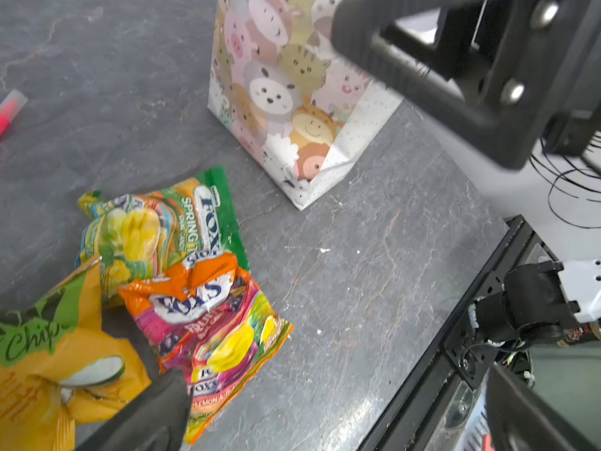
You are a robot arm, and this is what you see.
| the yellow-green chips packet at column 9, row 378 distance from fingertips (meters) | 0.242 |
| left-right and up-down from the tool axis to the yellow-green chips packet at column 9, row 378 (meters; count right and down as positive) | [-0.209, 0.099] |
